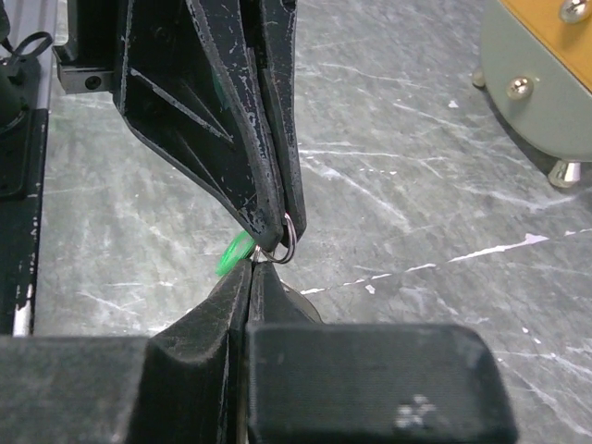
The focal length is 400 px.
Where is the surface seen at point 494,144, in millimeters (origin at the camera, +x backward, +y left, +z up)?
(-431, -207, 81)

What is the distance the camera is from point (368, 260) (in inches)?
13.36

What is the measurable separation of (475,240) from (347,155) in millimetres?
141

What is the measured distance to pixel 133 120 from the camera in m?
0.150

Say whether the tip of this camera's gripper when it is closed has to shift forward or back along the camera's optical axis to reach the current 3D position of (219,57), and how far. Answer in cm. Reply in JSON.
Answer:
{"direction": "back", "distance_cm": 3.5}

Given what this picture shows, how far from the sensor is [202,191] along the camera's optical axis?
361 mm

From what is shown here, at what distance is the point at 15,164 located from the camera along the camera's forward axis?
345 mm

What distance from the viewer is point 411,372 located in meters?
0.032

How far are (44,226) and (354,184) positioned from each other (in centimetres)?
27.6

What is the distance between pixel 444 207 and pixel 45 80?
43.5cm

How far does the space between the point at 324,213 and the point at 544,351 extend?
19.9 cm

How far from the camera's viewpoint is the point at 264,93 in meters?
0.126

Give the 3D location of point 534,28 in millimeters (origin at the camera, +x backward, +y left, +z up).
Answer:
(-373, -215, 176)

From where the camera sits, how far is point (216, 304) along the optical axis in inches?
3.89

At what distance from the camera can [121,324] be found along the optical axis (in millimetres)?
287

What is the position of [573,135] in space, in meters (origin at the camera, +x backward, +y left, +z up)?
(-0.356, -0.238, 0.074)

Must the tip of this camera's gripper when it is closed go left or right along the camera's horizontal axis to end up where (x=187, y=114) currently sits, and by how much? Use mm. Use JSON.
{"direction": "left", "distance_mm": 22}

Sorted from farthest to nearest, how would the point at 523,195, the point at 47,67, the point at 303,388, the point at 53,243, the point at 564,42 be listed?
the point at 47,67 → the point at 523,195 → the point at 564,42 → the point at 53,243 → the point at 303,388

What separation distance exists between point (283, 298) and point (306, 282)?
22.0 centimetres

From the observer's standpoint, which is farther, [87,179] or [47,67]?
[47,67]

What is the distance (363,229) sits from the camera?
0.355m

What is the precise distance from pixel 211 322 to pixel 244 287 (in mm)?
27

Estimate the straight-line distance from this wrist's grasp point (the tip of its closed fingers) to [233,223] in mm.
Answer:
201

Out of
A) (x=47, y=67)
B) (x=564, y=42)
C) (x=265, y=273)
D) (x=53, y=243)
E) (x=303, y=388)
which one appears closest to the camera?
(x=303, y=388)

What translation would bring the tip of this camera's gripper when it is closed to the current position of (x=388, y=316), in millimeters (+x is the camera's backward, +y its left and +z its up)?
(-164, -85, -55)

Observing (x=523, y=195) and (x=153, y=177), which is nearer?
(x=153, y=177)

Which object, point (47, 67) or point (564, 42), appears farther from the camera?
point (47, 67)
